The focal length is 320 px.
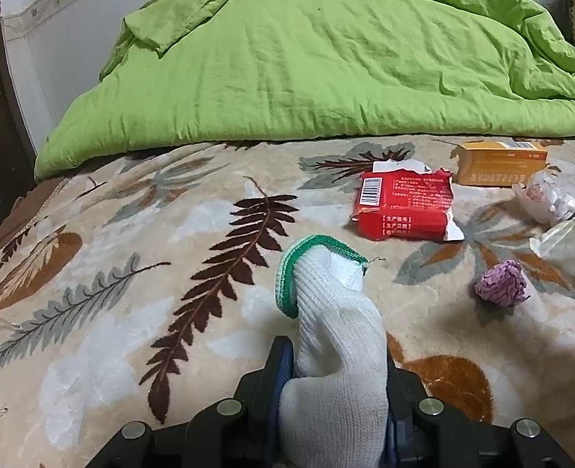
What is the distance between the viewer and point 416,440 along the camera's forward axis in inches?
2.42

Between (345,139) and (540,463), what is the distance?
1.429 ft

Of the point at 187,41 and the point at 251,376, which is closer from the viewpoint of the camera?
the point at 251,376

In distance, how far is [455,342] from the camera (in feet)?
0.519

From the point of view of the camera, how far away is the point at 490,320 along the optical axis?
164 mm

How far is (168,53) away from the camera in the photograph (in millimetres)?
463

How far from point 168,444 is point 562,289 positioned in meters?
0.251

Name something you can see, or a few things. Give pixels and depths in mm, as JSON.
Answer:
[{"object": "white glove", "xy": [336, 375], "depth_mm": 76}, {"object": "purple wad", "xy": [502, 284], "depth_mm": 166}]

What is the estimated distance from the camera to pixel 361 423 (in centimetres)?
6.6

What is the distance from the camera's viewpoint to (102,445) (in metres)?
0.125

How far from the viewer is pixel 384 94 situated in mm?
432

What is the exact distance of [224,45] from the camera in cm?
45.4

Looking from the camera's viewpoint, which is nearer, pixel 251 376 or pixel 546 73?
pixel 251 376

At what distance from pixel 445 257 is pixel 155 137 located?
0.435m

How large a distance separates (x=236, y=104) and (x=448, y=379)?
43.3 centimetres

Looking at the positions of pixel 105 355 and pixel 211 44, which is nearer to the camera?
pixel 105 355

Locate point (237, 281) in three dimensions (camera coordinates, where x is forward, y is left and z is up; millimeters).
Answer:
(227, 36, -33)

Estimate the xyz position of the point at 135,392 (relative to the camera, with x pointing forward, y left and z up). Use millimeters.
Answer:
(155, 91, -87)
